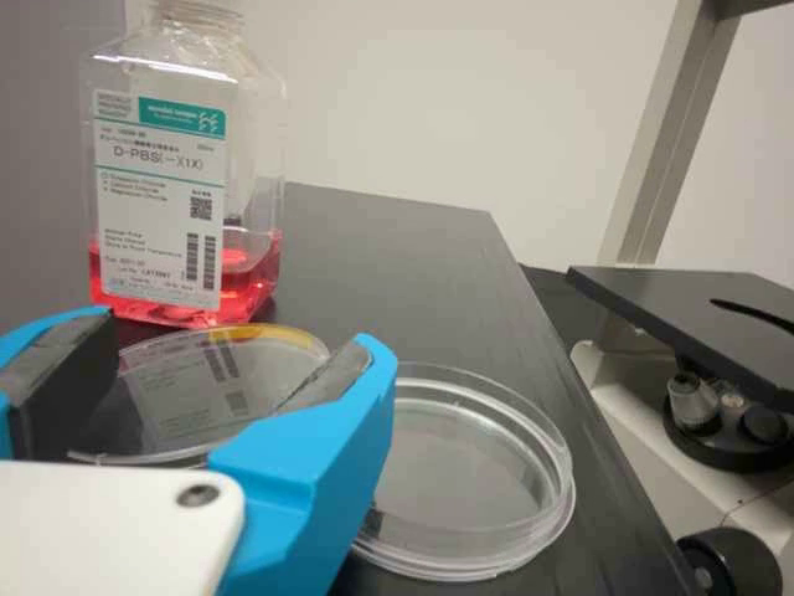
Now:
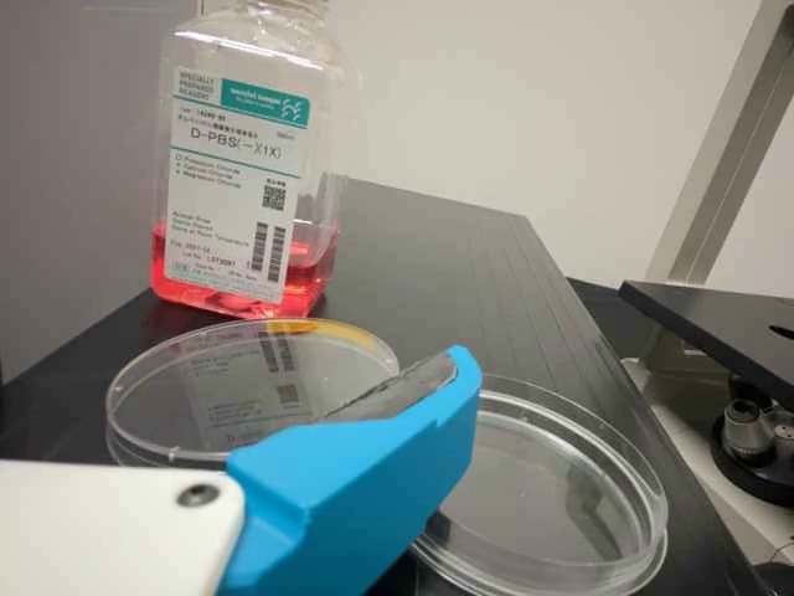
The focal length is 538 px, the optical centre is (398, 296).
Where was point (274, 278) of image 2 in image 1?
[210, 286]
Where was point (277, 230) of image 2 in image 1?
[207, 239]
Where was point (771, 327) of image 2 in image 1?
[711, 300]
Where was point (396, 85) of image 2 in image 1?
[359, 92]
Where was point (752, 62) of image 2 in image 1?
[677, 46]
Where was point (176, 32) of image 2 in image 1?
[94, 55]
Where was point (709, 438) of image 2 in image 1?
[661, 412]
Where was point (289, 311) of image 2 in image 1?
[229, 317]
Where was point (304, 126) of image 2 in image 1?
[222, 136]
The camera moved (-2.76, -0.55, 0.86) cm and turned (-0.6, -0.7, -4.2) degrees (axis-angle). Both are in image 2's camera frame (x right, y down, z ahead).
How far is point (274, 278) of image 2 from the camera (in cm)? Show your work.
Match in image 1: (210, 286)
Lens distortion: small
Without the rotation = (210, 286) rotated by (0.6, 0.7, 4.2) degrees = (219, 267)
Shift in x = 219 - 274 = -55 px
Pixels from centre = 219 - 398 = -179 px
Depth = (focal length × move right - pixels from centre × move ahead) / shift = (538 × (-2.76) - (-179) × 0.86) / (-55) = (-1484.88 - (-153.94)) / (-55) = -1330.94 / (-55) = 24.2 cm
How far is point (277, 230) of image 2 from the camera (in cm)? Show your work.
Match in image 1: (207, 239)
Lens distortion: small
Without the rotation = (207, 239) rotated by (0.6, 0.7, 4.2) degrees = (219, 220)
Shift in x = 219 - 277 = -58 px
Pixels from centre = 219 - 398 = -179 px
Depth = (focal length × move right - pixels from centre × move ahead) / shift = (538 × (-2.76) - (-179) × 0.86) / (-58) = (-1484.88 - (-153.94)) / (-58) = -1330.94 / (-58) = 22.9 cm
